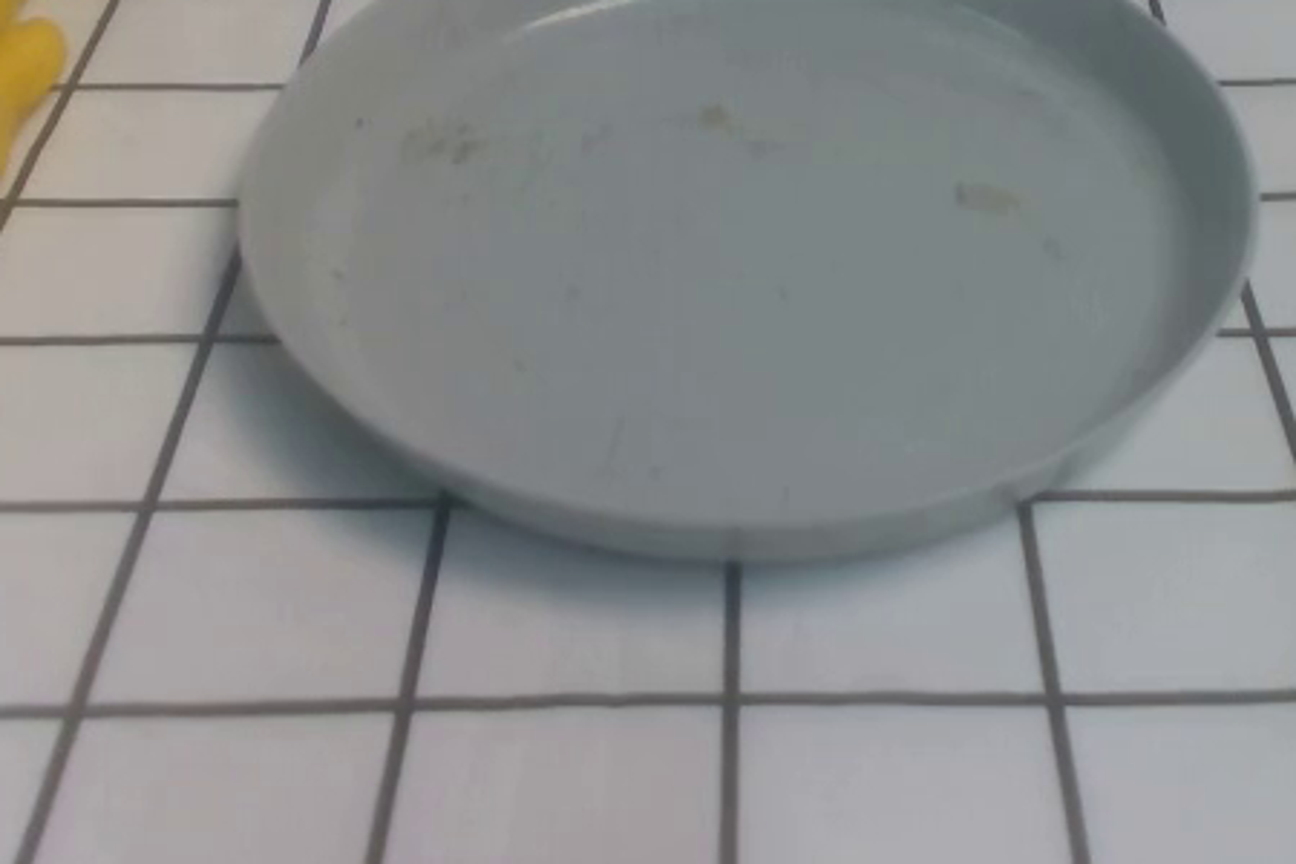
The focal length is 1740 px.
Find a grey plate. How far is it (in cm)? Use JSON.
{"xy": [756, 237], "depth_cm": 35.2}
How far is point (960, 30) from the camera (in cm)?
40.6
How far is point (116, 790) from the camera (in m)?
0.258
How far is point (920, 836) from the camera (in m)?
0.254
